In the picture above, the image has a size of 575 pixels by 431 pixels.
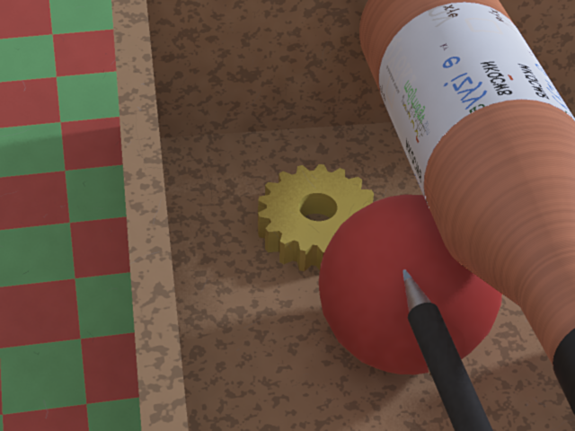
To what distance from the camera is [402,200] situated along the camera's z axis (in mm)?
511

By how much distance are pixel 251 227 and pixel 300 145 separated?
5.7 centimetres

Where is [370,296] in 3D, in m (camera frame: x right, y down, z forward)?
(0.030, 0.030, 0.494)

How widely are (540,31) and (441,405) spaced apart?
18.4cm

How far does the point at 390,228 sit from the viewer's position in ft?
1.64

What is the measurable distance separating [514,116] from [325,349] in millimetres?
140

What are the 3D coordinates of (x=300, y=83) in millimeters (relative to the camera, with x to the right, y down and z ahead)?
(6, -59, 613)

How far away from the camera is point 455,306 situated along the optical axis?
0.49 meters

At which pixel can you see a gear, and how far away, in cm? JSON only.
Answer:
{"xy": [303, 201], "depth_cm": 58.7}

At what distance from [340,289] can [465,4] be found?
0.400 feet

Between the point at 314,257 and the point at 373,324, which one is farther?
the point at 314,257

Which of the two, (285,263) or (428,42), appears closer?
(428,42)

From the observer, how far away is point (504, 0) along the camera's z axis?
0.59 metres

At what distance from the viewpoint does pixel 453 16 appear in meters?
0.52

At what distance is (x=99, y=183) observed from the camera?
609 millimetres

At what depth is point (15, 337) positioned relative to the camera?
54.9 centimetres

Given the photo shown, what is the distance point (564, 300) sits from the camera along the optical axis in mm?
404

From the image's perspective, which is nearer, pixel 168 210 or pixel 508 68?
pixel 508 68
